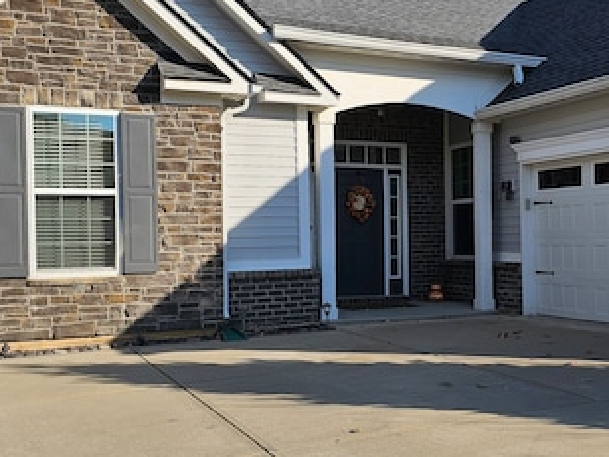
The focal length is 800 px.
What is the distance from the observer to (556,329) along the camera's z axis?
34.7ft

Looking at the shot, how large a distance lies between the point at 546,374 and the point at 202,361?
12.1ft

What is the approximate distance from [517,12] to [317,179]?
6.20 metres

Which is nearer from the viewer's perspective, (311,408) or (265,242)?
(311,408)

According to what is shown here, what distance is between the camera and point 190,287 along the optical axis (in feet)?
33.8

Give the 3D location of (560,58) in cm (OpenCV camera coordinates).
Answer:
(404, -269, 1223)

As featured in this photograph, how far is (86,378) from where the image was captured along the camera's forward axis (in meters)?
8.09

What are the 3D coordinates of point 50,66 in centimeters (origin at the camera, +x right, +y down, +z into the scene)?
(-289, -187, 978)

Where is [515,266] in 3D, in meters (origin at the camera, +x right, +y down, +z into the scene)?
(3.38, 0.60, 12.53)

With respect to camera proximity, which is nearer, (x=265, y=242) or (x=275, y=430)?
(x=275, y=430)

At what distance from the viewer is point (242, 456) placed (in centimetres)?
523

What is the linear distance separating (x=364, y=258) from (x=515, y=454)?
923 centimetres

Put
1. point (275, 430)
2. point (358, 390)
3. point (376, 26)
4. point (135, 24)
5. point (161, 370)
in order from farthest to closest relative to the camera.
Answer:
point (376, 26), point (135, 24), point (161, 370), point (358, 390), point (275, 430)

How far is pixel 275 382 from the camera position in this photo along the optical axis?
7.54m

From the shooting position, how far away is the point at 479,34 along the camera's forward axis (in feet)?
43.4

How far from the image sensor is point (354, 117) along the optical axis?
46.3ft

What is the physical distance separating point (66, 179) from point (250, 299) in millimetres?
2761

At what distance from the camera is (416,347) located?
9.36 metres

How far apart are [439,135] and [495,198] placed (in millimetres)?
2133

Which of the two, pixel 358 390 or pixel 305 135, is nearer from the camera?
pixel 358 390

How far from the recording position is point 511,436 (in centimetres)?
539

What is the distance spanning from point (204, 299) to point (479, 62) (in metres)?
5.73

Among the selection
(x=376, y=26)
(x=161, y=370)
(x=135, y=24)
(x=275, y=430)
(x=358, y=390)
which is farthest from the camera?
(x=376, y=26)
